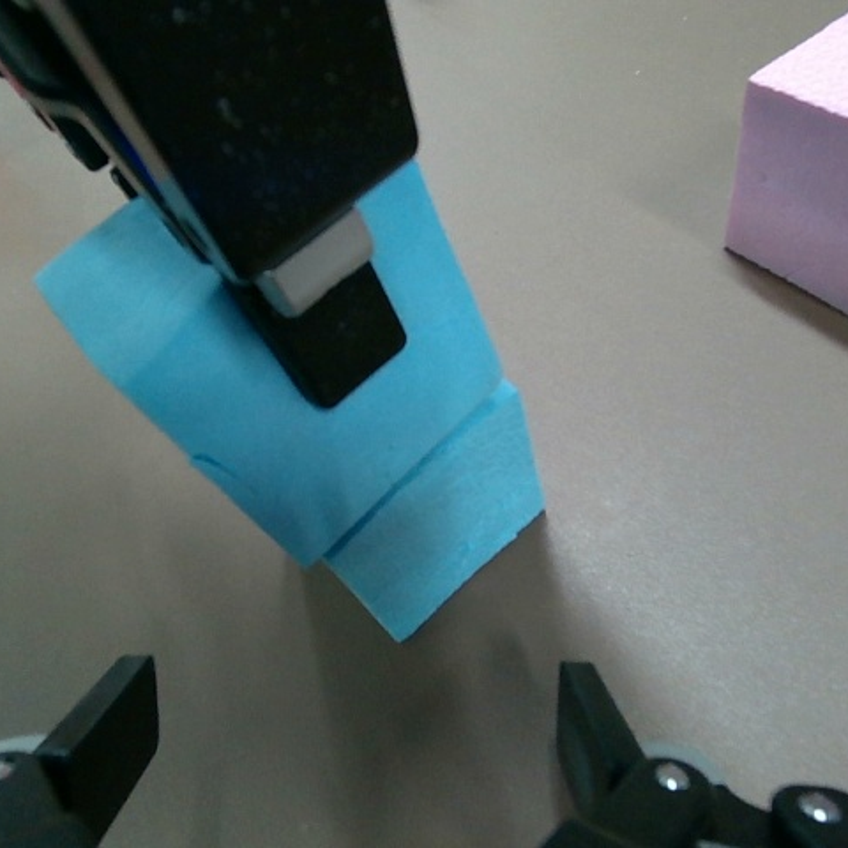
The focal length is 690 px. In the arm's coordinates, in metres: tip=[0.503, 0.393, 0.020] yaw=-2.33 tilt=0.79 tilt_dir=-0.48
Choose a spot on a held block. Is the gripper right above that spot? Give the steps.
Held block: pixel (239, 380)
Going straight down, the gripper lands at: (399, 706)
Offset right in the image ~ 0.006 m (as if seen from straight overhead; perspective puts the point's pixel left of the landing spot)
Offset up in the image ~ 0.023 m
Image right, in the arm's axes = (cos(yaw), sin(yaw)) = (cos(-2.33), sin(-2.33)) = (-0.688, -0.725)
Image up, in the arm's axes = (-sin(yaw), cos(yaw)) = (0.725, -0.688)
Move = offset right * image right + offset up * image up = 0.006 * (-0.688, -0.725) + 0.023 * (0.725, -0.688) = (0.013, -0.020) m
New position = tip + move = (0.503, 0.393) + (0.013, -0.020) = (0.516, 0.373) m
Length of the move = sqrt(0.013**2 + (-0.020)**2) = 0.024 m
Lined up (within 0.02 m)? 0.024 >= 0.02, so no
